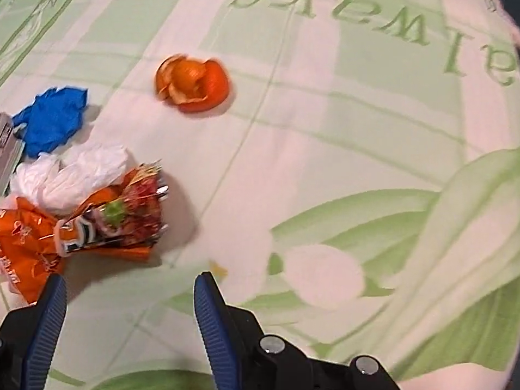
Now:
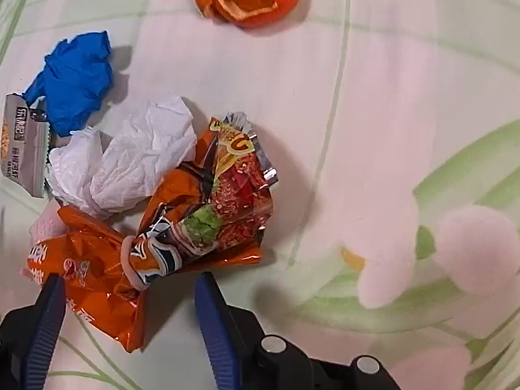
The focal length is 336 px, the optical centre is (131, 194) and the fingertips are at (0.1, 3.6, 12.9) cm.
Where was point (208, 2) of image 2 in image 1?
[163, 87]
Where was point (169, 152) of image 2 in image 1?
[105, 176]
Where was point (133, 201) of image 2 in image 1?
[71, 206]
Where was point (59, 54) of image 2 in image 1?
[47, 96]
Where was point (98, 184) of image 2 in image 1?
[49, 189]
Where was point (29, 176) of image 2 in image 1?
out of view
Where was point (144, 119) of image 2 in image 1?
[94, 154]
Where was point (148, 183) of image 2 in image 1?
[85, 195]
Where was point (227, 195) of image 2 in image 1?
[133, 194]
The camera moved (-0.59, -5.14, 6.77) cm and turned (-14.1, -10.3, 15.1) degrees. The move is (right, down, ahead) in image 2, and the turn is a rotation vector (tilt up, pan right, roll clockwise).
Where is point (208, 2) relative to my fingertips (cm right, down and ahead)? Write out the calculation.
In image 1: (163, 87)
Lens distortion: too large to triangulate
Estimated depth ≈ 17.3 cm
Right of the camera ≈ 4.6 cm
Down from the camera ≈ -11.5 cm
Offset = (right, down, depth) - fingertips = (4.6, -11.5, 17.3) - (0.1, 3.6, 12.9) = (4.5, -15.1, 4.4) cm
If I closed now, would that point be between the fingertips? no
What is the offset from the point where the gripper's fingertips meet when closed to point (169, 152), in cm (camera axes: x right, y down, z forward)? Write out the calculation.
In image 1: (105, 176)
Lens distortion: small
Corrected for the turn = (105, 176) rotated by (14.1, 10.3, -15.1) degrees = (150, 91)
Parallax in y = 91 - 152 = -61 px
Pixels from centre = 91 - 194 = -103 px
Depth = (focal length · move down - pixels from centre · move ahead) / parallax = (336 · (-5.14) - (-103) · 6.77) / (-61) = (-1727.04 - (-697.31)) / (-61) = -1029.73 / (-61) = 16.9 cm
Right of the camera = (x - centre x) · depth / focal length = (169 - 131) · 16.9 / 336 = 1.9 cm
Down from the camera = (y - centre y) · depth / focal length = (152 - 194) · 16.9 / 336 = -2.1 cm
Offset = (right, down, depth) - fingertips = (1.9, -2.1, 16.9) - (0.1, 3.6, 12.9) = (1.8, -5.7, 4.0) cm
If I closed now, would that point be between the fingertips? no
